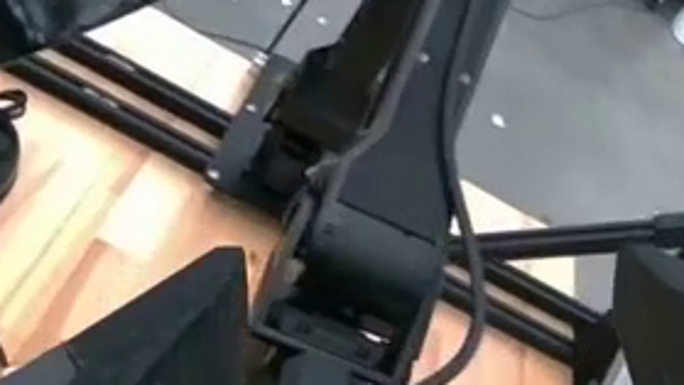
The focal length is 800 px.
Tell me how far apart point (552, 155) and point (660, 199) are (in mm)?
495

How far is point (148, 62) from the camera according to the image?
811 mm

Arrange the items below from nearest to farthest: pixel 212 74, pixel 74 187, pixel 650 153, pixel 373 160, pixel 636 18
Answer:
1. pixel 373 160
2. pixel 74 187
3. pixel 212 74
4. pixel 650 153
5. pixel 636 18

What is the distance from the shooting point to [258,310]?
36.7 centimetres

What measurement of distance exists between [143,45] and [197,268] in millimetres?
765

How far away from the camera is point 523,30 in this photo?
325.2cm

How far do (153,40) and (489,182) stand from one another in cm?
179.1

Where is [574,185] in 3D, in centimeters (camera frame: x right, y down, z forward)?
(80.2, -2.7, 270.9)

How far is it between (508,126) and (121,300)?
2.265 meters

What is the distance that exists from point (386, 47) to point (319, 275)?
263 millimetres

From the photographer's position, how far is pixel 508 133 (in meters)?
2.720

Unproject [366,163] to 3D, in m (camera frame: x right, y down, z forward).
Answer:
(0.012, -0.014, 0.367)

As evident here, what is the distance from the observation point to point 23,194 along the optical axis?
660 mm

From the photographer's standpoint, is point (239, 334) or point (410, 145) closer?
point (239, 334)

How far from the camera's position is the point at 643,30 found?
385.7cm

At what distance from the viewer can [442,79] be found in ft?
1.261

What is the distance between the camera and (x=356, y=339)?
372mm

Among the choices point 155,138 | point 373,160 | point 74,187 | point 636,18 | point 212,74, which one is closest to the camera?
point 373,160

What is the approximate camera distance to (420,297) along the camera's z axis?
14.43 inches

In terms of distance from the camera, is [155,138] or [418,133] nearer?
[418,133]

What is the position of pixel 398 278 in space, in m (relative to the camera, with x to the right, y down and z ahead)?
(0.026, 0.038, 0.362)

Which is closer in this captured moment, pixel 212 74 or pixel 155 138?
pixel 155 138
